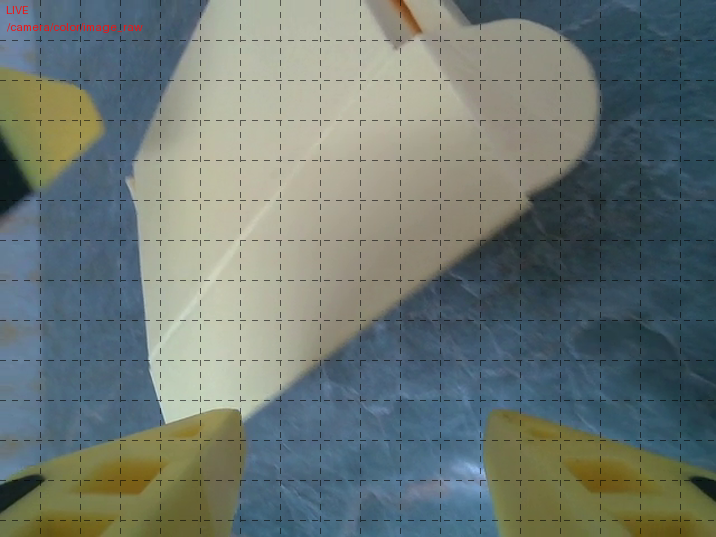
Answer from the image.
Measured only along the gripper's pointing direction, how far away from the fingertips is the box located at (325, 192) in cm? 2.6 centimeters
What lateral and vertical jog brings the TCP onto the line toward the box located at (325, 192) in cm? 0.9 centimeters left, 4.5 centimeters up
